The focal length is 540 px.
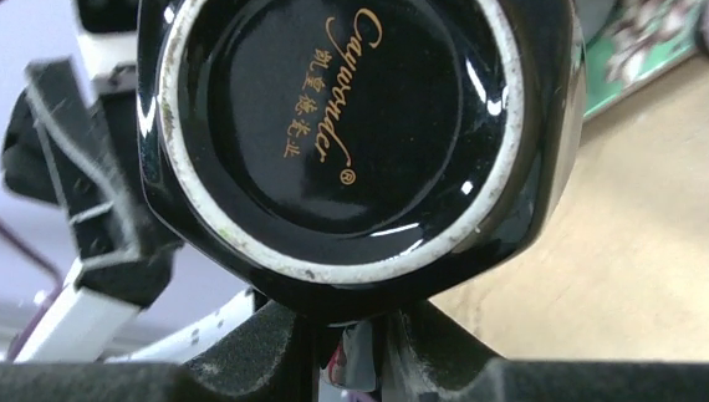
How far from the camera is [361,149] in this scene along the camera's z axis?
0.08 m

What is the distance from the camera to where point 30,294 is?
0.73 meters

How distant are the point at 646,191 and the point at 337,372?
0.963 feet

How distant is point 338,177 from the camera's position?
84 mm

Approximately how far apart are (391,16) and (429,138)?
0.061 ft

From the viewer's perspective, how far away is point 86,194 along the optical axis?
0.26m

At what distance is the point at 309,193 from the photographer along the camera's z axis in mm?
83

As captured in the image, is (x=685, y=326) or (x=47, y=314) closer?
(x=685, y=326)

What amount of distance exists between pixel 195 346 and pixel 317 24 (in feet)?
1.52

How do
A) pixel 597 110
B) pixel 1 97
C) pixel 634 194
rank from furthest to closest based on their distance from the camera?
pixel 1 97 > pixel 597 110 > pixel 634 194

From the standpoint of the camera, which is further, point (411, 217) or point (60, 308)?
point (60, 308)

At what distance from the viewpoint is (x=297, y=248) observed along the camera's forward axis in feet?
0.26

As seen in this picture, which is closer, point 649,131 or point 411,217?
point 411,217

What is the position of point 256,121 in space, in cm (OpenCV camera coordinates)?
(-1.5, -1.2, 8.3)

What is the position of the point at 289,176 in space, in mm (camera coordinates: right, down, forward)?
(-10, -4, 82)

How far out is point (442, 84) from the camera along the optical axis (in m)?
0.08

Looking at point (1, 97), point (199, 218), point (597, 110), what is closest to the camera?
point (199, 218)

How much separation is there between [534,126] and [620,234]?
11.98 inches

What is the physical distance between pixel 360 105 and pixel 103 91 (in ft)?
0.80

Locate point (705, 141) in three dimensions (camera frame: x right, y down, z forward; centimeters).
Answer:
(20.1, -3.4, 30.6)

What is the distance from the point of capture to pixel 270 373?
70 mm

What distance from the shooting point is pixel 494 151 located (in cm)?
7.8

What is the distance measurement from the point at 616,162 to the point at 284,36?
33.5 centimetres
